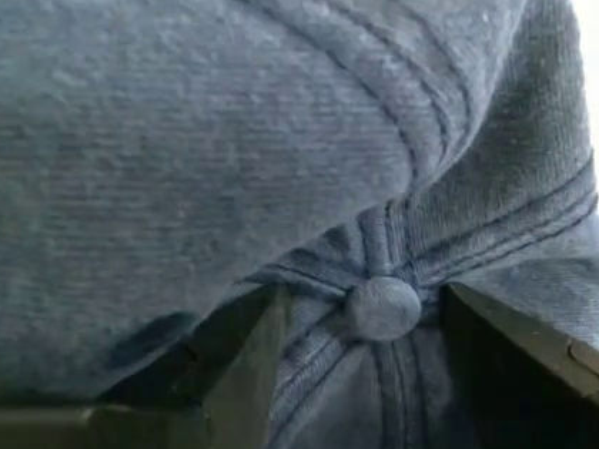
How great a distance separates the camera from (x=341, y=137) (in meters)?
0.08

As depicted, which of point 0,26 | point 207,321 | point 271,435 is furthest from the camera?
point 271,435

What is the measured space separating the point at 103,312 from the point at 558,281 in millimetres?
95

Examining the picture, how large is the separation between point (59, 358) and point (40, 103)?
0.04m

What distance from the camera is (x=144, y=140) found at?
6.8 centimetres

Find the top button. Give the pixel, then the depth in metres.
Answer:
(382, 307), 0.100 metres

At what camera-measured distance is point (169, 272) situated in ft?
0.26

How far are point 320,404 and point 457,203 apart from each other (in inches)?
2.20

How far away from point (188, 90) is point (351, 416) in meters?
0.08

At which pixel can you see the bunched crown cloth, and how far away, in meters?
[328, 328], 0.103 meters

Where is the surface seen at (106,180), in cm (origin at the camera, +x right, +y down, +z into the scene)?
(-2.8, -0.6, 6.9)

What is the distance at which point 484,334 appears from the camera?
0.08m

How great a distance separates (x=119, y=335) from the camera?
7.9 centimetres

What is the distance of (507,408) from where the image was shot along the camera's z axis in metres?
0.07

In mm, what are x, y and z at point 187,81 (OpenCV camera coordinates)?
(-16, -21, 68)

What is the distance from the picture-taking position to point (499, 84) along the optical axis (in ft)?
0.31

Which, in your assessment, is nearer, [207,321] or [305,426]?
[207,321]

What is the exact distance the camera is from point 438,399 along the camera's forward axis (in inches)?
4.22
